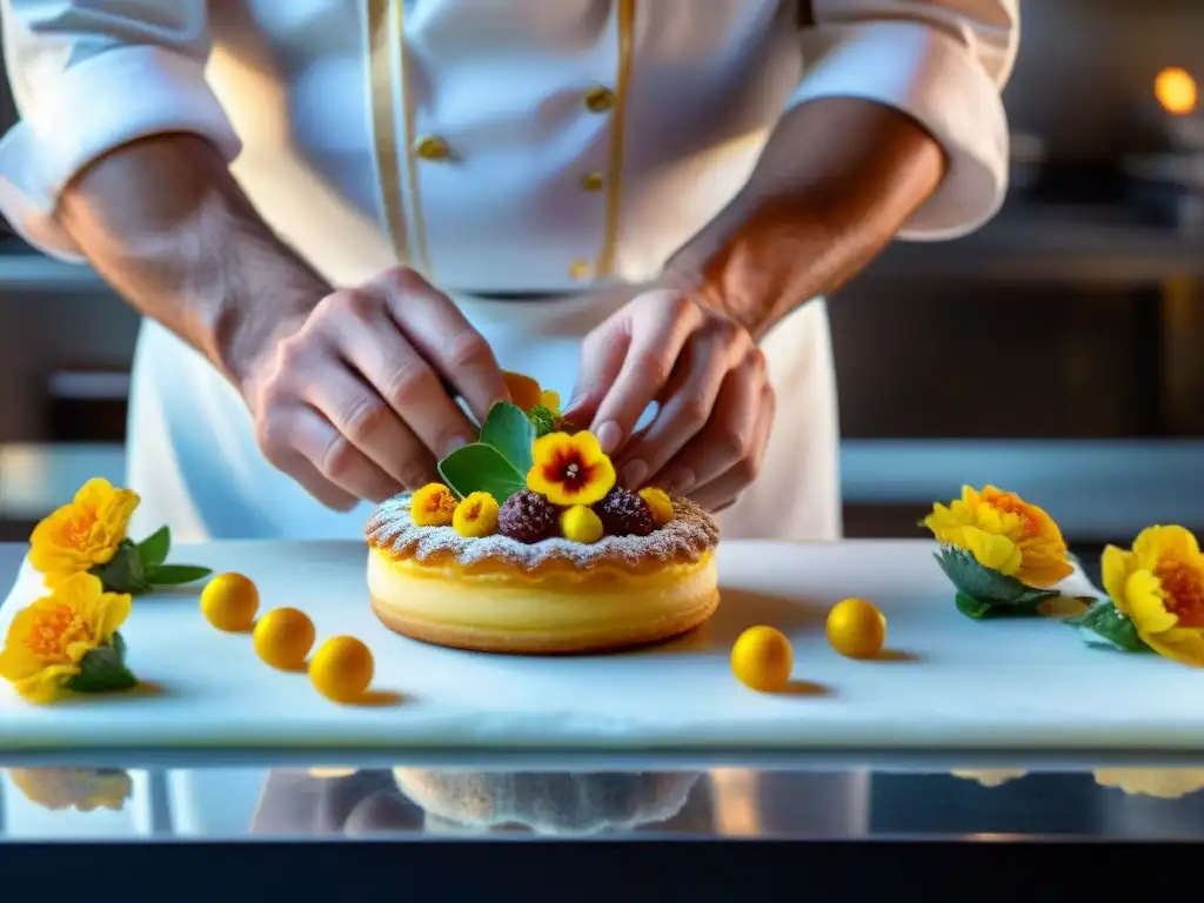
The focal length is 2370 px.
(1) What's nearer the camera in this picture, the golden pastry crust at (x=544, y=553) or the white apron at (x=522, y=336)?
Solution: the golden pastry crust
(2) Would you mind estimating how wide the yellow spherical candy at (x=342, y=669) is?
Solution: About 24 millimeters.
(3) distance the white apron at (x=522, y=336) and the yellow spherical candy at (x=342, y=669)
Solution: Around 410 millimeters, point to point.
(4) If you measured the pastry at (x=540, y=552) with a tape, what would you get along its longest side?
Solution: About 138 millimeters.
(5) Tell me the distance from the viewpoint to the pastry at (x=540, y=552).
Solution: Estimated at 934 millimeters.
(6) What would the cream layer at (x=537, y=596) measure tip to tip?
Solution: Approximately 135 millimeters.
